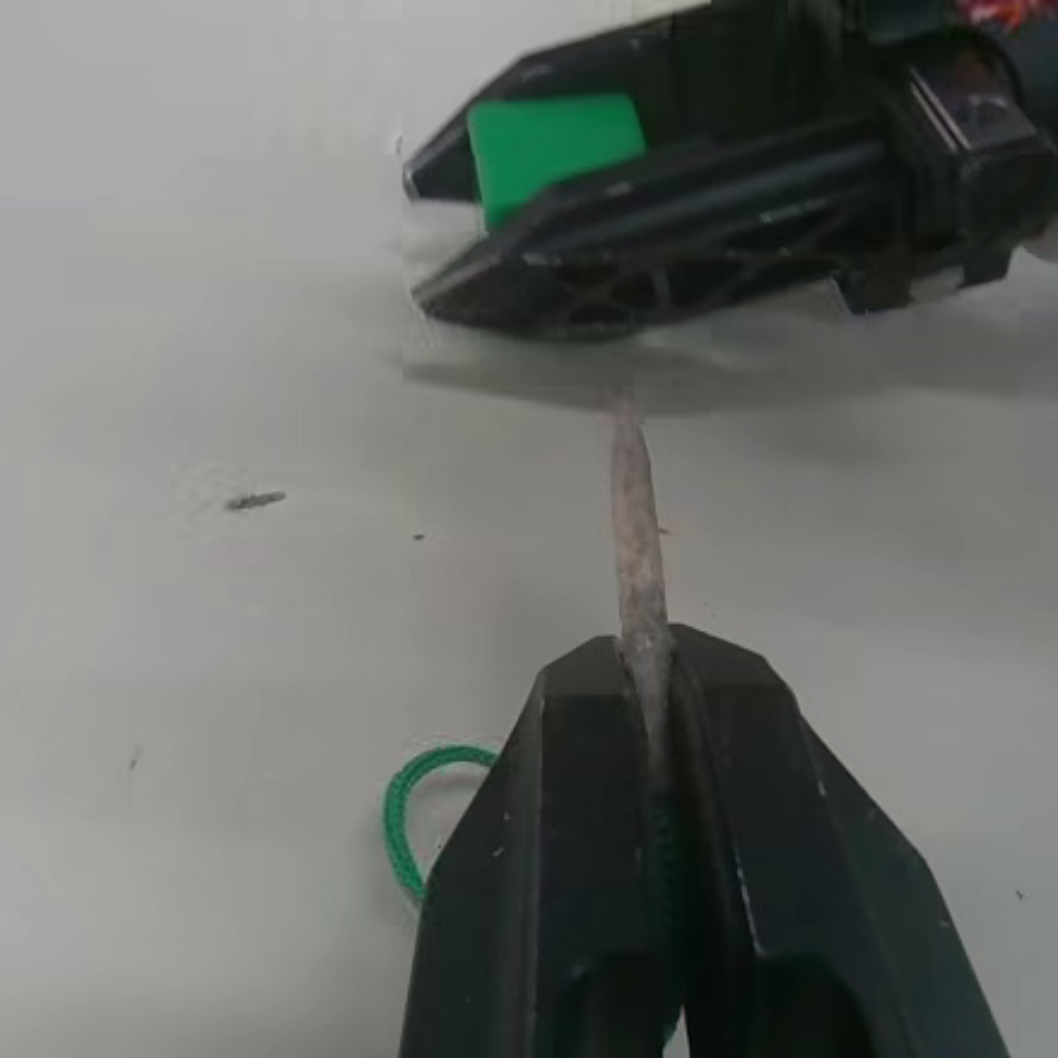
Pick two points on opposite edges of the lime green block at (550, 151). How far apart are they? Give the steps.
Actual span ~ 2.9 cm
Opposite edges: (474, 167), (642, 133)
Span in the image = sqrt((642 - 474)**2 + (167 - 133)**2) = 171 px
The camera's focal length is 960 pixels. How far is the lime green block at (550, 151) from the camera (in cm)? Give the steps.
Distance from the camera = focal length * actual span / span in the image = 960 * 2.9 / 171 = 16.3 cm
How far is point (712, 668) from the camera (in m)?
0.081
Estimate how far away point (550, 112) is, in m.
0.159
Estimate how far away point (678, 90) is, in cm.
16.6
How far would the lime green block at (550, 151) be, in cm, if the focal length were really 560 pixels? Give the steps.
Distance from the camera = focal length * actual span / span in the image = 560 * 2.9 / 171 = 9.5 cm
